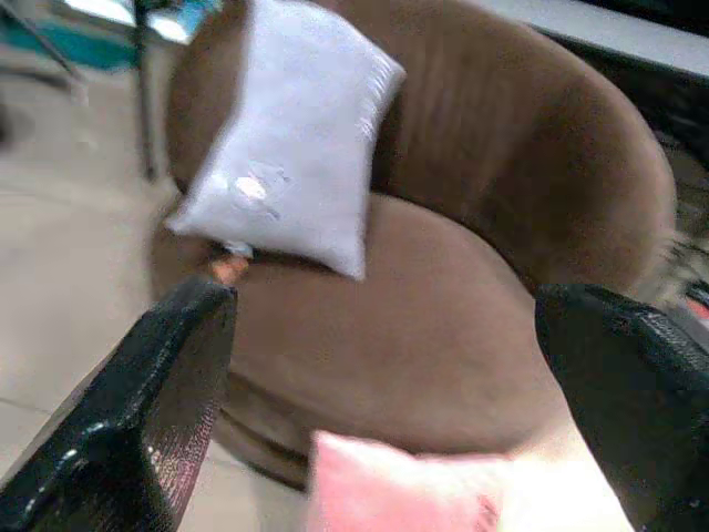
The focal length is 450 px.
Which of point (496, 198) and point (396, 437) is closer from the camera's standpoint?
point (396, 437)

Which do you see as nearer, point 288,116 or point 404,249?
point 288,116

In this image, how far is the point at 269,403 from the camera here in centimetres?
63.4

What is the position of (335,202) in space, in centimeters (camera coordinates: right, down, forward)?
(-2.9, -8.8, 66.0)

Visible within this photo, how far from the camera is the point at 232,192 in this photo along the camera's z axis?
24.18 inches

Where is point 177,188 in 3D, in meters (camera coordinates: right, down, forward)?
(-0.323, -0.134, 0.817)

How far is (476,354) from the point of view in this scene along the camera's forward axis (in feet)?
2.193

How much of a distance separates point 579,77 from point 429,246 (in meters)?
0.437

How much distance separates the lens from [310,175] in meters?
0.644

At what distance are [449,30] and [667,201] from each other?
50.3 cm

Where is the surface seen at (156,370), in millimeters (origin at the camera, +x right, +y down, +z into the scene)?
(-28, 15, 63)

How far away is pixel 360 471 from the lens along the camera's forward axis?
56.6 cm

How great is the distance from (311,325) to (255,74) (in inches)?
15.36

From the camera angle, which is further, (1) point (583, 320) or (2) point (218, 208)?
(2) point (218, 208)

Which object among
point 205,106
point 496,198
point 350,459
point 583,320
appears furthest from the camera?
point 496,198

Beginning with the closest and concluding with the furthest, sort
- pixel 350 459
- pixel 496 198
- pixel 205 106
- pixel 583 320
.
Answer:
pixel 583 320, pixel 350 459, pixel 205 106, pixel 496 198

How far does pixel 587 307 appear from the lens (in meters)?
0.085

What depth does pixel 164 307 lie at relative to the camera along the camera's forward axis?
78 millimetres

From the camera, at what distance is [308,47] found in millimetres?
684

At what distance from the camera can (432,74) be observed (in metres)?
0.871

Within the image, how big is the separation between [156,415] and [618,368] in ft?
0.240

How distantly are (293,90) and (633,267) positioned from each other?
2.041ft

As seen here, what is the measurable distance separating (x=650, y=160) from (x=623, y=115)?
0.100m
